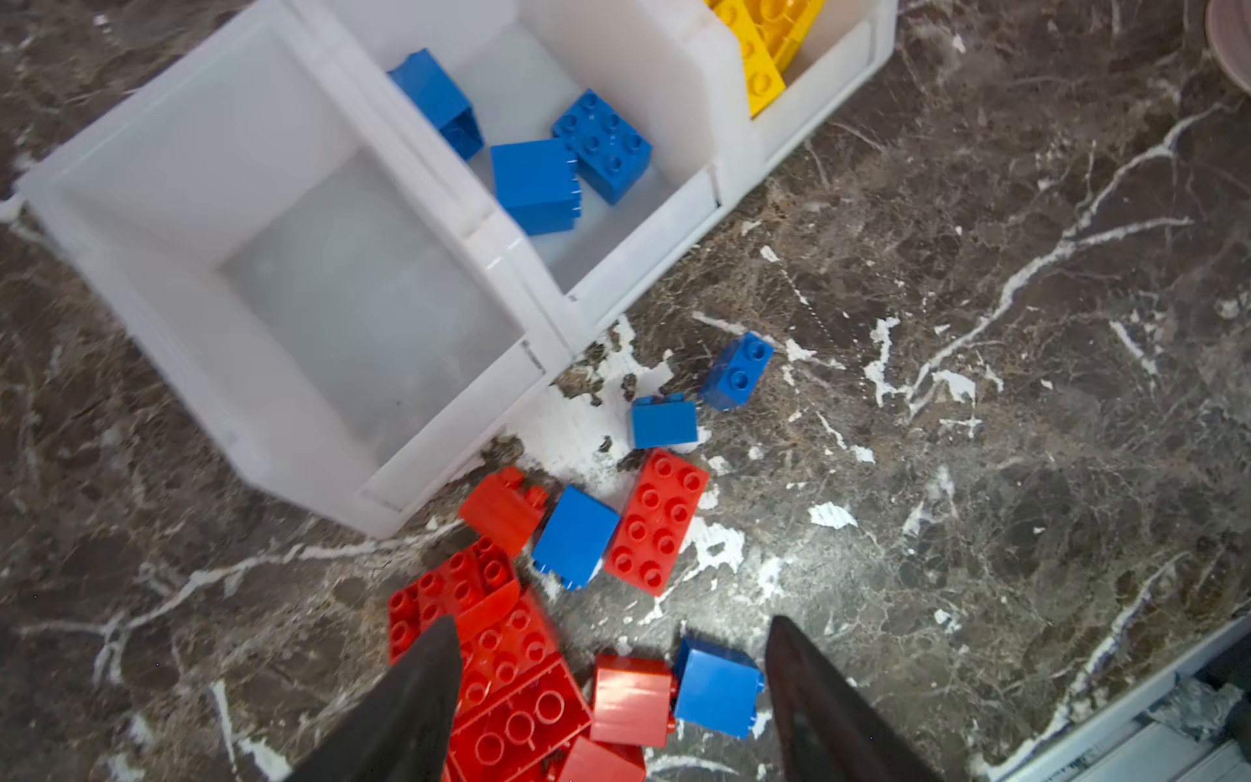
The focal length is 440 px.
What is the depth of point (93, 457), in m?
0.227
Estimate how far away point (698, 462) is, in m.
0.245
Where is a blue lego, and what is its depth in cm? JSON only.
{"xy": [614, 153], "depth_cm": 23.6}
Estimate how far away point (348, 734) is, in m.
0.063
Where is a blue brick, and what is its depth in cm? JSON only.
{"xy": [584, 522], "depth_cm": 22.2}
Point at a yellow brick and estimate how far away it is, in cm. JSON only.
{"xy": [766, 85], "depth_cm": 21.5}
